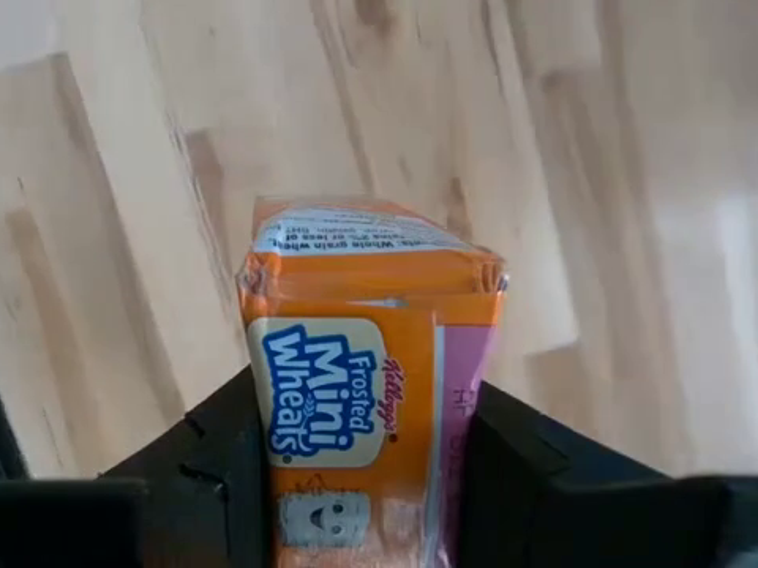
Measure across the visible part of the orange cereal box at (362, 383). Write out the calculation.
Real size ~ 3.3 cm
Edges: (256, 383), (477, 383)
Size in pixels = 477 - 256 = 221 px
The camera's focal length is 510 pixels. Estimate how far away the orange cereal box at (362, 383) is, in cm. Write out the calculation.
Distance from the camera = focal length * real size / size in pixels = 510 * 3.3 / 221 = 7.6 cm
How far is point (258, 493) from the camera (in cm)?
7.8
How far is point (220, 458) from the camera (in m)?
0.063
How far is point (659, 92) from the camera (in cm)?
26.7
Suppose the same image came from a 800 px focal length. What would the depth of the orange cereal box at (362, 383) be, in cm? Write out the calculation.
Distance from the camera = focal length * real size / size in pixels = 800 * 3.3 / 221 = 11.9 cm
